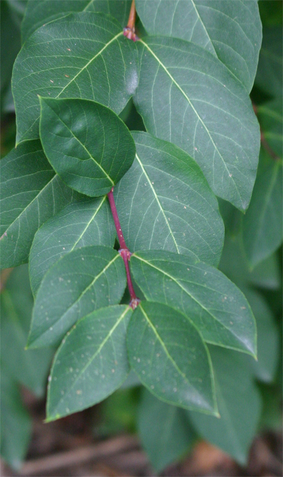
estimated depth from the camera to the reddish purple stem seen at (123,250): 23 centimetres
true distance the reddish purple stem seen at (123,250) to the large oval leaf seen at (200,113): 6 centimetres
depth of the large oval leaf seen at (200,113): 25 centimetres
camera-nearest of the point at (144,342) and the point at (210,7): The point at (144,342)
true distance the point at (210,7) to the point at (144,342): 13 centimetres
